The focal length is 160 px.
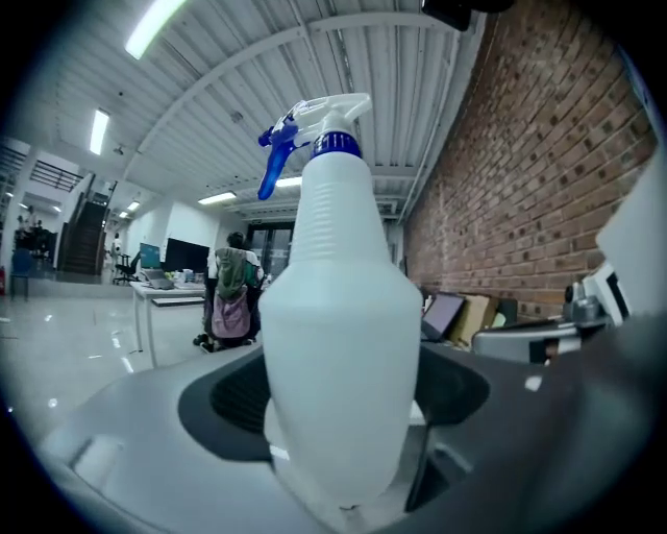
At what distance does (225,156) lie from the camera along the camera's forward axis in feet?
5.849

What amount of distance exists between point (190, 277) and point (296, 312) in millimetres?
2001

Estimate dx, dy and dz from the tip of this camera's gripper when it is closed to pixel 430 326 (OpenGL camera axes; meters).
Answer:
(0.515, -0.279, -0.651)

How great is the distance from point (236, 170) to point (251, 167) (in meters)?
0.308

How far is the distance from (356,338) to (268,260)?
4.030 m

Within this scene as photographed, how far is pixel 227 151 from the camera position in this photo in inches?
66.75

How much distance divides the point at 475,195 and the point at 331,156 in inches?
50.83

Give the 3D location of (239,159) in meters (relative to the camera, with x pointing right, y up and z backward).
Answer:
(-1.458, 1.626, -1.883)

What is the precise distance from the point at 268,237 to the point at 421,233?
133.17 inches

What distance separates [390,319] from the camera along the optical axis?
0.152 feet

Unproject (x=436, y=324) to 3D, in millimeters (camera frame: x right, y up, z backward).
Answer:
(532, -310, -729)

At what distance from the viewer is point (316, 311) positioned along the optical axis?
0.045 m

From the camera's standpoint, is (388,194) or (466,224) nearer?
(466,224)

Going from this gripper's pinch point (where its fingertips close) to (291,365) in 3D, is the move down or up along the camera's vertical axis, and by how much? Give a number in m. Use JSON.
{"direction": "up", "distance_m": 0.021}

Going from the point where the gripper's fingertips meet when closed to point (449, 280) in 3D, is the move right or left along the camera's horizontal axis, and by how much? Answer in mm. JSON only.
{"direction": "right", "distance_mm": 970}

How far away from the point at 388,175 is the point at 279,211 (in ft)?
8.537

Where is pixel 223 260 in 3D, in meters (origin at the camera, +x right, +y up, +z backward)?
(-0.835, 0.049, -1.027)

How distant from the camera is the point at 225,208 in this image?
10.080ft

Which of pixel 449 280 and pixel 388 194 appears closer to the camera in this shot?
pixel 449 280

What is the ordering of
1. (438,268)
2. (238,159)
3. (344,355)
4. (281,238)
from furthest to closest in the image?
(281,238)
(238,159)
(438,268)
(344,355)

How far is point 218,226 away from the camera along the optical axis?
3.024 meters

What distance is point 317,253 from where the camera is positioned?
0.189 ft

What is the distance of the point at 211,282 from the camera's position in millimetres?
1029

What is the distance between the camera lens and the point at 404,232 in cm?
309.4

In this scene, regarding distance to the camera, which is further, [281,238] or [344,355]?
[281,238]

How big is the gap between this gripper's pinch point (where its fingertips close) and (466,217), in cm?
135.4

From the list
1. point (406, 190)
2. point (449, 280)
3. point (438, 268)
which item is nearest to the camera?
point (449, 280)
